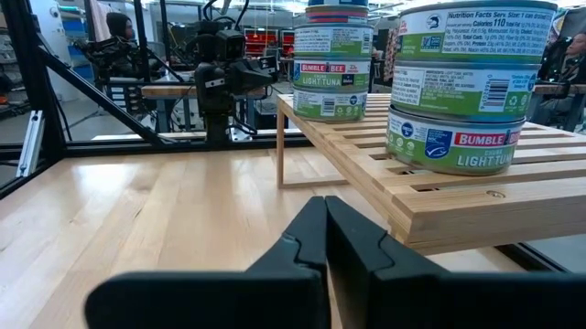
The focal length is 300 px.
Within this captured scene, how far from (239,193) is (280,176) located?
7.9 centimetres

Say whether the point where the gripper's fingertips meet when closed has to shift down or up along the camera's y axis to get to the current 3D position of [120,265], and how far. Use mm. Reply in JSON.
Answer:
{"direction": "down", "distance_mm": 99}

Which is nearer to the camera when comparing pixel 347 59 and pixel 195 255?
pixel 347 59

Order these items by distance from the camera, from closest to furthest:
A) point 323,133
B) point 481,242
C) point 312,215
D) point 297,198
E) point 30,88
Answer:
point 312,215 → point 481,242 → point 323,133 → point 297,198 → point 30,88

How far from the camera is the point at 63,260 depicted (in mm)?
346

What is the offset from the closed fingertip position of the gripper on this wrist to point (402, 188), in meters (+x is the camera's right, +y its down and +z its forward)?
(0.056, -0.004, 0.067)

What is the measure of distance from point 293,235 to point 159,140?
0.708 metres

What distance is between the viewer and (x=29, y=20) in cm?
57.4

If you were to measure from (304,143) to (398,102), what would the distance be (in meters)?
0.574

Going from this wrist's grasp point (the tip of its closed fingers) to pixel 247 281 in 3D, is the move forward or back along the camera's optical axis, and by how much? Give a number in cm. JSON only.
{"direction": "back", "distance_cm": 7.3}

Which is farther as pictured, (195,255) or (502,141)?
(195,255)

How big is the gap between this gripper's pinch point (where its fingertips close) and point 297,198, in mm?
399

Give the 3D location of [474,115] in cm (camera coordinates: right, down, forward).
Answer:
(11.2, -3.0, 17.9)

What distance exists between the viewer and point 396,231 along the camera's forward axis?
0.545ft

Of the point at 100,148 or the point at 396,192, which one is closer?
the point at 396,192

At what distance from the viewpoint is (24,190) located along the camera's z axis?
503 mm

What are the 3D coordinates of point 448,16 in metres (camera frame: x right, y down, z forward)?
(0.092, -0.085, 0.171)

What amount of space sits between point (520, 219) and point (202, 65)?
52.4 cm

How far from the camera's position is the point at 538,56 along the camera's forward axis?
0.171 meters

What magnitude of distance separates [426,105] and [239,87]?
425 millimetres

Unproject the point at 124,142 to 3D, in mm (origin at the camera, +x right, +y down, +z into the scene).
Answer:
(-394, -54, 713)

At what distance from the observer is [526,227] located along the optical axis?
168 millimetres

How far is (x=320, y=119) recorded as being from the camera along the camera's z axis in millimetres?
327

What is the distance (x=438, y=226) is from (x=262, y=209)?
339 millimetres

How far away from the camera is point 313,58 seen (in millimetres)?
311

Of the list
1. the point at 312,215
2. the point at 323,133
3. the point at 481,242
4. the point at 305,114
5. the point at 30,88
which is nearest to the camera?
the point at 312,215

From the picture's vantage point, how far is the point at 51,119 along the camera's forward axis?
638 millimetres
